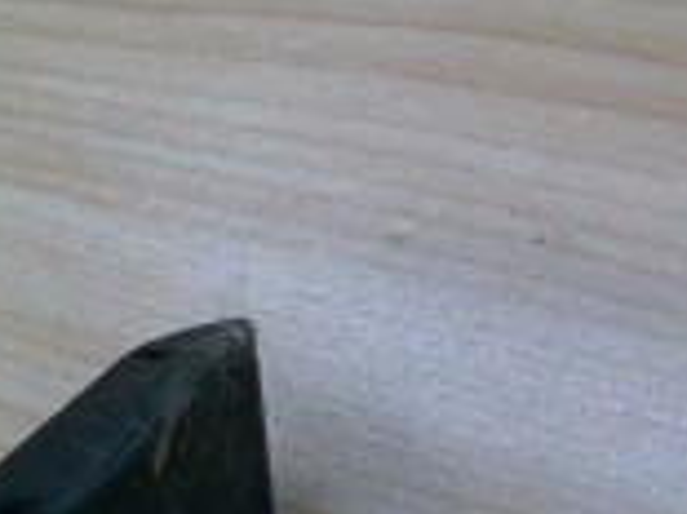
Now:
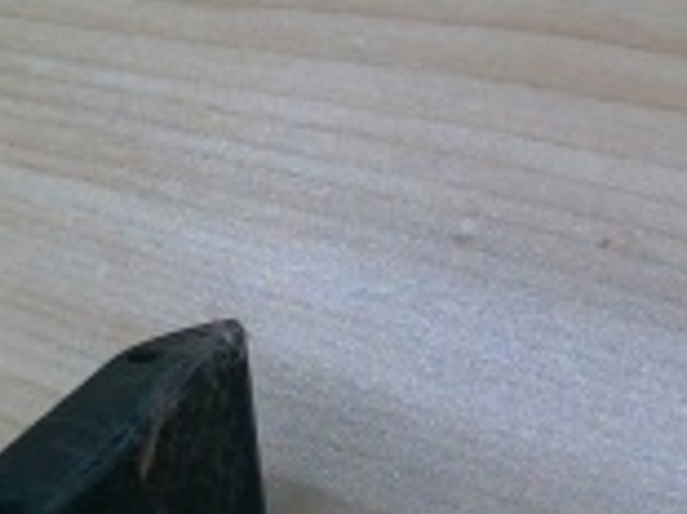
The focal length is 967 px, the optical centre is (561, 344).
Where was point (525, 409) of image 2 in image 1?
[458, 406]
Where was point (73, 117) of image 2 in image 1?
[10, 123]
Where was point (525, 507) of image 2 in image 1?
[457, 502]
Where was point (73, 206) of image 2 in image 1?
[9, 211]
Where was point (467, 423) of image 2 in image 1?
[401, 420]
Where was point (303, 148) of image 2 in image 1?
[240, 151]
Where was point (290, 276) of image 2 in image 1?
[226, 278]
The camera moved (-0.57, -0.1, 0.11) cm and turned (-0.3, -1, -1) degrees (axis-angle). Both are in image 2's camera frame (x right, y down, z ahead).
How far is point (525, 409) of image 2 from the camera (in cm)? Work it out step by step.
Same point in image 1: (458, 406)
Lens distortion: small
Corrected for the turn = (458, 406) rotated by (0.3, 1, 1) degrees = (474, 399)
Disparity in x = 474 - 525 = -51 px
Pixels from centre = 474 - 561 = -87 px
Depth = (focal length · move right - pixels from centre · move ahead) / disparity = (967 · (-0.57) - (-87) · 0.11) / (-51) = (-551.19 - (-9.57)) / (-51) = -541.62 / (-51) = 10.6 cm
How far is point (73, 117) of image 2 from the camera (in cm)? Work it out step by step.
Same point in image 1: (10, 123)
Lens distortion: small
Corrected for the turn = (10, 123) rotated by (0.3, 1, 1) degrees = (35, 110)
Disparity in x = 35 - 73 = -38 px
Pixels from centre = 35 - 561 = -526 px
Depth = (focal length · move right - pixels from centre · move ahead) / disparity = (967 · (-0.57) - (-526) · 0.11) / (-38) = (-551.19 - (-57.86)) / (-38) = -493.33 / (-38) = 13.0 cm
